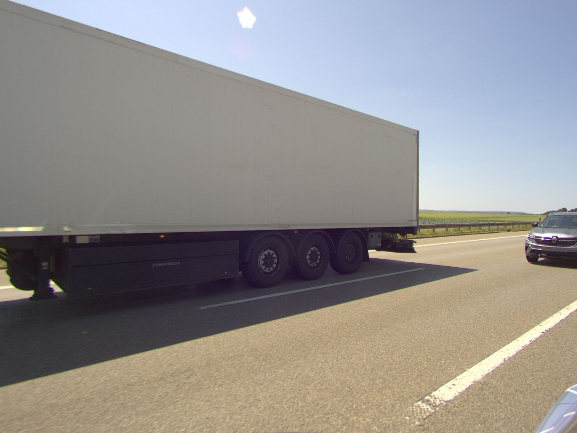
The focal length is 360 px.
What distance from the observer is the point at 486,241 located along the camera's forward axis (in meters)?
19.1

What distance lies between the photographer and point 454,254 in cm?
1306

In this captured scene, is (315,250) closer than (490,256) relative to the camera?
Yes

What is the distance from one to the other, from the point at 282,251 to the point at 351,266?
7.54 ft

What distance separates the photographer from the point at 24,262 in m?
5.15

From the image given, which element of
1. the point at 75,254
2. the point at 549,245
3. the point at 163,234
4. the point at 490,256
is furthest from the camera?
the point at 490,256

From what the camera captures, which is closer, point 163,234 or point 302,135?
point 163,234

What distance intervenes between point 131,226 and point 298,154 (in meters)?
3.75

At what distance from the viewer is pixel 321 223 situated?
320 inches

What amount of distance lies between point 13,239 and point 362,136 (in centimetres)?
738

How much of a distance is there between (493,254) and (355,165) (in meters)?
7.69

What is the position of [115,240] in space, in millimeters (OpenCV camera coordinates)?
(-2766, 377, 5769)

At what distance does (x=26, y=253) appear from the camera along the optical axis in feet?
18.7

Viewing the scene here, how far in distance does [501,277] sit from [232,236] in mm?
6297

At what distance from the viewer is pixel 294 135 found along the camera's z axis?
7623mm

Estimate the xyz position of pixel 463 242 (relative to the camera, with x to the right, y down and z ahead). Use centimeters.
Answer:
(921, 130, 1873)

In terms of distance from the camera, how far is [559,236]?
10.7 metres

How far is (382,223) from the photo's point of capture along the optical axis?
9763mm

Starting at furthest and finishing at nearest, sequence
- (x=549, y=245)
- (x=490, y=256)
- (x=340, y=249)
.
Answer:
1. (x=490, y=256)
2. (x=549, y=245)
3. (x=340, y=249)

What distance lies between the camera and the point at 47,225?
15.5 feet

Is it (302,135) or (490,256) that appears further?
(490,256)

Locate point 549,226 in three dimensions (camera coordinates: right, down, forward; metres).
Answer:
(8.46, 0.29, 11.55)

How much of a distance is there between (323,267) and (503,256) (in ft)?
26.0
